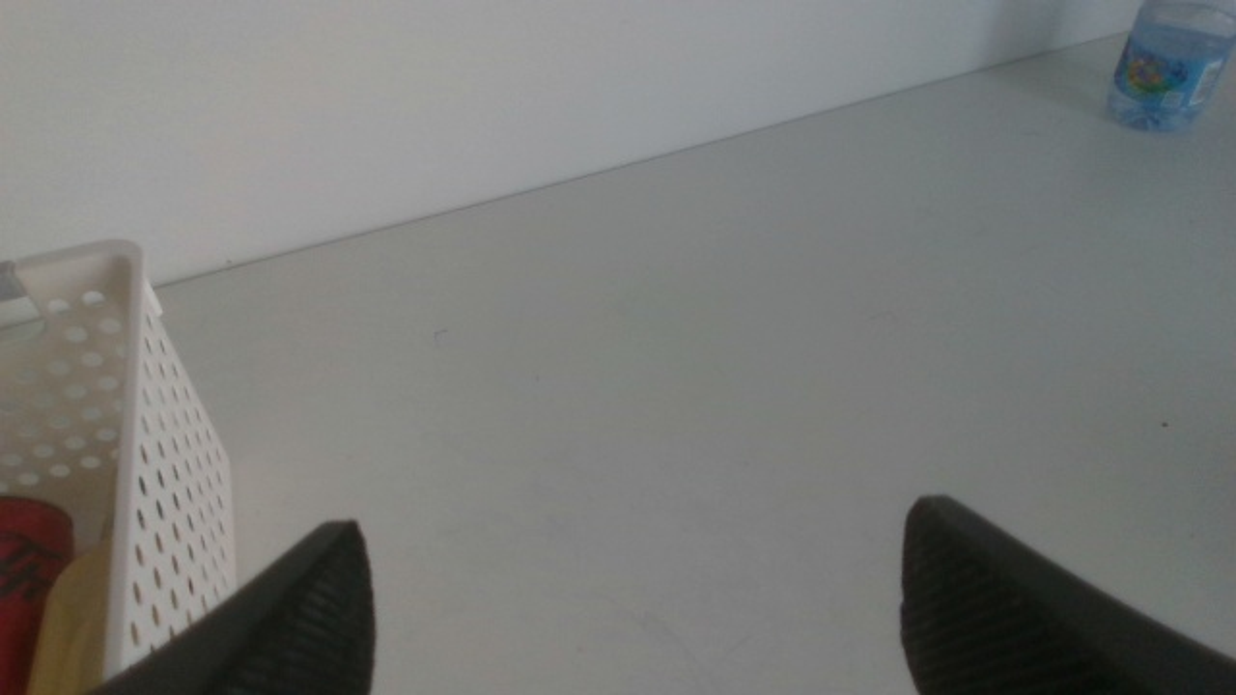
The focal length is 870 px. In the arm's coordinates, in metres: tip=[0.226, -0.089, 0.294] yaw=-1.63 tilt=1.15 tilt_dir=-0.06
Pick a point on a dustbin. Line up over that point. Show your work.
Dustbin: pixel (122, 454)
Going straight down, the gripper lands: below the image
Error right in the image: about -0.183 m
Error up in the image: about 0.135 m
Image right, in the arm's axes = (cos(yaw), sin(yaw)) = (cos(-1.63), sin(-1.63)) = (-0.059, -0.998)
Image up, in the arm's axes = (-sin(yaw), cos(yaw)) = (0.998, -0.059)
Move = error right * image right + error up * image up = -0.183 * (-0.059, -0.998) + 0.135 * (0.998, -0.059) = (0.146, 0.175) m
Target = tip + move = (0.226, -0.089) + (0.146, 0.175) = (0.372, 0.086) m
Length of the move = sqrt(0.146^2 + 0.175^2) = 0.228 m
Lined up before the move (within 0.02 m)? 0.228 >= 0.02, so no
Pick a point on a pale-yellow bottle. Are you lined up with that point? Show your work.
Pale-yellow bottle: pixel (78, 622)
Going straight down, the gripper lands: below the image
Error right in the image: about -0.223 m
Error up in the image: about 0.111 m
Image right, in the arm's axes = (cos(yaw), sin(yaw)) = (cos(-1.63), sin(-1.63)) = (-0.059, -0.998)
Image up, in the arm's axes = (-sin(yaw), cos(yaw)) = (0.998, -0.059)
Move = error right * image right + error up * image up = -0.223 * (-0.059, -0.998) + 0.111 * (0.998, -0.059) = (0.124, 0.216) m
Target = tip + move = (0.226, -0.089) + (0.124, 0.216) = (0.350, 0.127) m
Length of the move = sqrt(0.124^2 + 0.216^2) = 0.249 m
Lined up (within 0.02 m)? 0.249 >= 0.02, so no
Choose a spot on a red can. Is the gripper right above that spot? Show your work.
Red can: pixel (29, 562)
Going straight down, the gripper lands: below the image
Error right in the image: about -0.262 m
Error up in the image: about 0.144 m
Image right, in the arm's axes = (cos(yaw), sin(yaw)) = (cos(-1.63), sin(-1.63)) = (-0.059, -0.998)
Image up, in the arm's axes = (-sin(yaw), cos(yaw)) = (0.998, -0.059)
Move = error right * image right + error up * image up = -0.262 * (-0.059, -0.998) + 0.144 * (0.998, -0.059) = (0.159, 0.253) m
Target = tip + move = (0.226, -0.089) + (0.159, 0.253) = (0.385, 0.164) m
Length of the move = sqrt(0.159^2 + 0.253^2) = 0.299 m
Lined up (within 0.02 m)? 0.299 >= 0.02, so no
